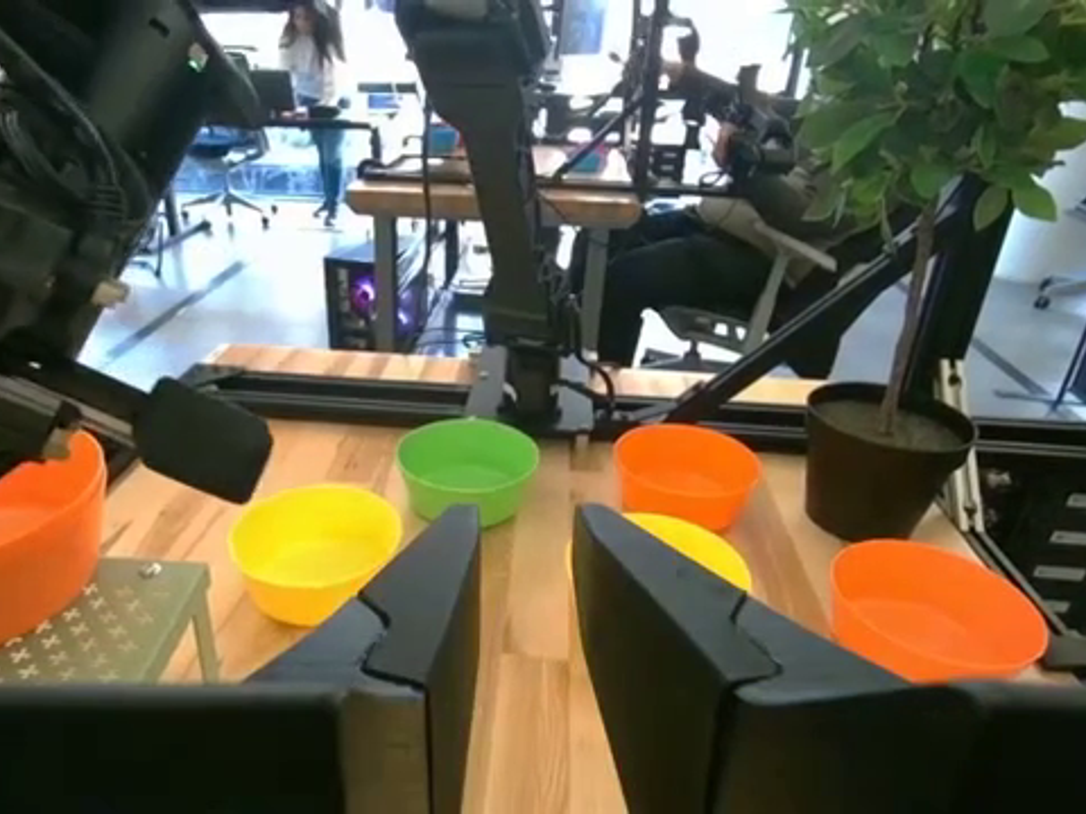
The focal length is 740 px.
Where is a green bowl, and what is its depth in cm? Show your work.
Location: (467, 455)
Endpoints: (401, 472), (535, 472)
Size in the image = 535 - 401 = 134 px
Physical size ≈ 11.4 cm
Distance = focal length × physical size / size in the image = 740 × 11.4 / 134 = 63.0 cm
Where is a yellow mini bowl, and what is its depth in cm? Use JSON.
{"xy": [315, 534], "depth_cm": 56.1}
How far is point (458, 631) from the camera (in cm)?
7.3
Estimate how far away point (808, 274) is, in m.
2.280
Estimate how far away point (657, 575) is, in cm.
8.0
